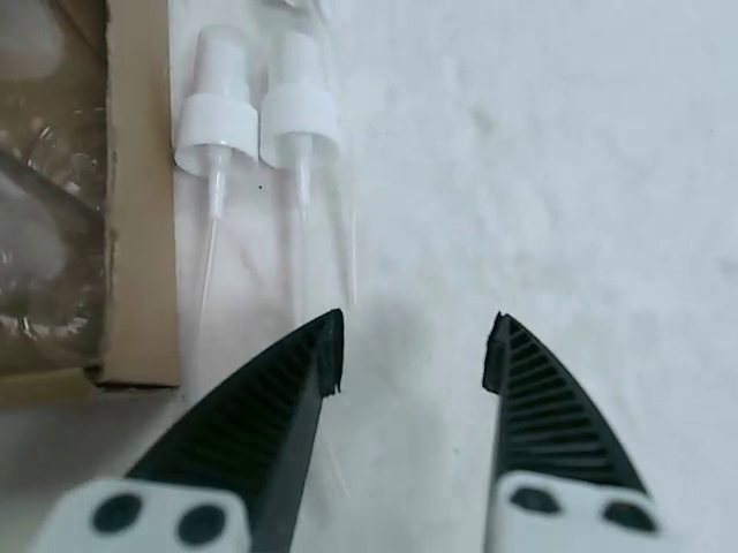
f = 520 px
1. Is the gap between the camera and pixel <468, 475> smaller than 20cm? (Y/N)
Y
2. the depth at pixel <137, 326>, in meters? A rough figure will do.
0.13m
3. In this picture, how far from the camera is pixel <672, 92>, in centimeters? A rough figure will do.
18cm
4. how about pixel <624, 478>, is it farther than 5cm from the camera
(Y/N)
Y
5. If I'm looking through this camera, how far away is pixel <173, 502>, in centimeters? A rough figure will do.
7cm
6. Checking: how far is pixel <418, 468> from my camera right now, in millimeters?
149mm
